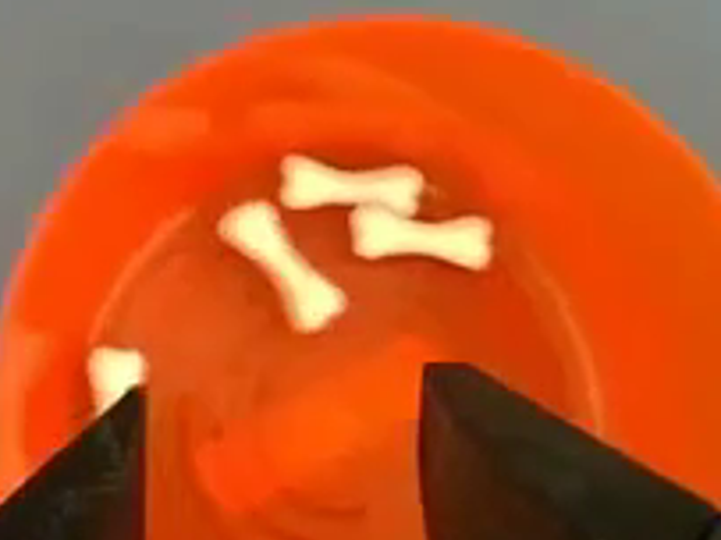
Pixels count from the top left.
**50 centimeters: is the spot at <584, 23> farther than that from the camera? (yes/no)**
No

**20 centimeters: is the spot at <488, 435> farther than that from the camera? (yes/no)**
No

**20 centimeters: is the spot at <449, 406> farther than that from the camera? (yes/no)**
No

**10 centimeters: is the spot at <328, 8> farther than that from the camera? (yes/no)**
Yes

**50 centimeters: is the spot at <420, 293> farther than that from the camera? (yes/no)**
No

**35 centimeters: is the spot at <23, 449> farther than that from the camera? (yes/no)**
No

